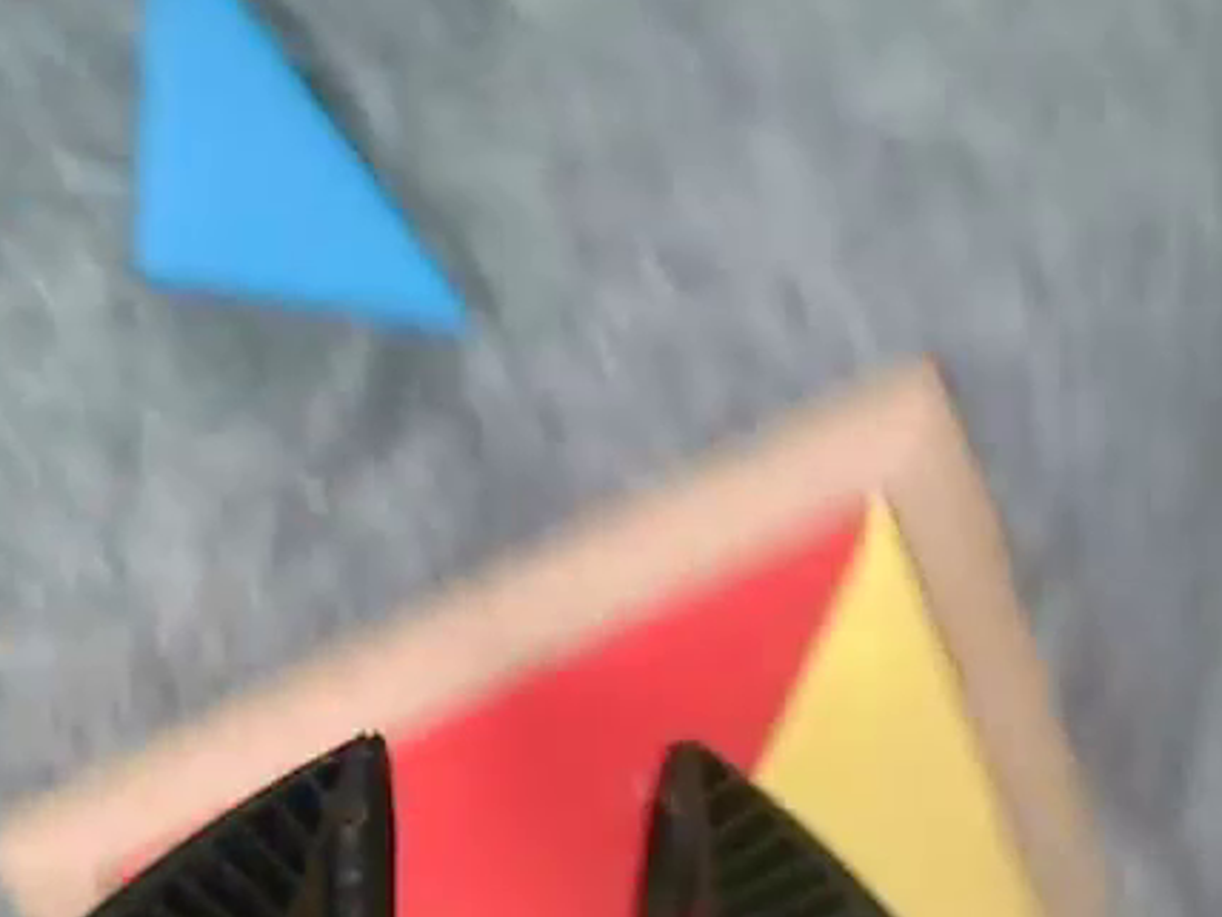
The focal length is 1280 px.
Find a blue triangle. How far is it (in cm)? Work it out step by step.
Location: (252, 181)
Edges: (135, 234), (319, 98)
Size in pixels = sqrt((319 - 135)**2 + (234 - 98)**2) = 229 px
Real size ~ 2.4 cm
Distance = focal length * real size / size in pixels = 1280 * 2.4 / 229 = 13.4 cm
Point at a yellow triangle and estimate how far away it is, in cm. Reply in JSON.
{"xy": [895, 755], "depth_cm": 16.3}
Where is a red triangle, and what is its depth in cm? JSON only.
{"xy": [552, 784], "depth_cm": 16.1}
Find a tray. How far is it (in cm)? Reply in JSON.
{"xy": [495, 618], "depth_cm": 15.4}
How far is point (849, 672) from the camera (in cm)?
15.9
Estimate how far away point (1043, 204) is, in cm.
14.5
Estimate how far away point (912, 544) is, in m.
0.155
